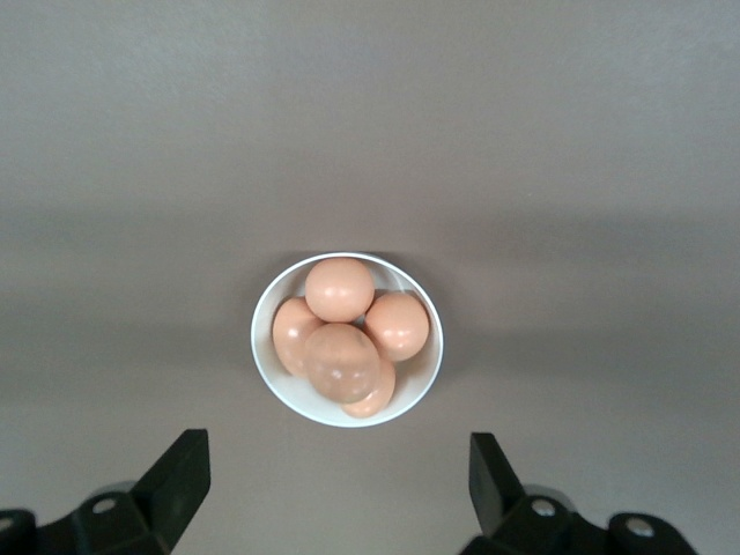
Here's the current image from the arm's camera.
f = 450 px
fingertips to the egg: 112 millimetres
